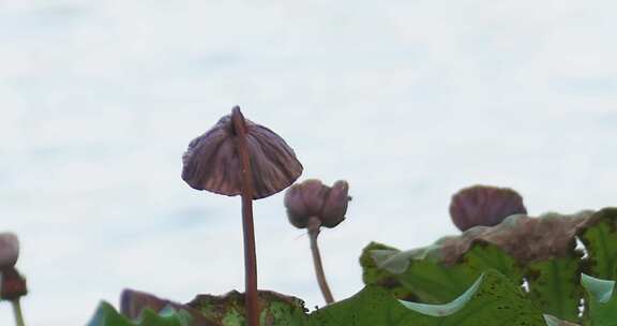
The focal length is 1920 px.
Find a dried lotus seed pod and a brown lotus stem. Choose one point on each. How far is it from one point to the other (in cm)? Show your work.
Dried lotus seed pod: at (484, 206), depth ~ 208.8 cm
Brown lotus stem: at (317, 258), depth ~ 183.1 cm
Gap across the image ~ 18.8 cm
Depth gap = 208.8 - 183.1 = 25.7 cm
Distance = sqrt(gap across the image**2 + depth gap**2) = sqrt(18.8**2 + 25.7**2) = 31.8 cm
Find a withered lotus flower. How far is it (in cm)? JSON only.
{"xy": [316, 216], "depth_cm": 181.6}
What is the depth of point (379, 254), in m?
2.06
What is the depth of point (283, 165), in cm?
141.1
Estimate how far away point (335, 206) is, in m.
1.79
